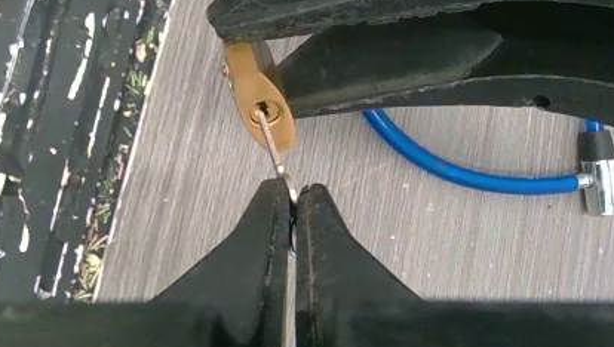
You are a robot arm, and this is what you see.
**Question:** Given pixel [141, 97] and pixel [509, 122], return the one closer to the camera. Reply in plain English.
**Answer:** Of pixel [509, 122] and pixel [141, 97], the one nearer the lens is pixel [141, 97].

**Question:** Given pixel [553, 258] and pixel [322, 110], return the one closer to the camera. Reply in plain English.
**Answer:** Of pixel [322, 110] and pixel [553, 258], the one nearer the lens is pixel [322, 110].

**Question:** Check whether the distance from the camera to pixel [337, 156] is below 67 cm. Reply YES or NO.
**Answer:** YES

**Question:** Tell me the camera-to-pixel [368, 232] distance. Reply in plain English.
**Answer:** The depth of pixel [368, 232] is 41.5 cm.

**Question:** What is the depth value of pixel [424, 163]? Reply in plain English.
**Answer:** The distance from the camera to pixel [424, 163] is 41.9 cm.

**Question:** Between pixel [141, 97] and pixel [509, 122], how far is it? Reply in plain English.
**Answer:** Measured point to point, pixel [509, 122] and pixel [141, 97] are 25.3 cm apart.

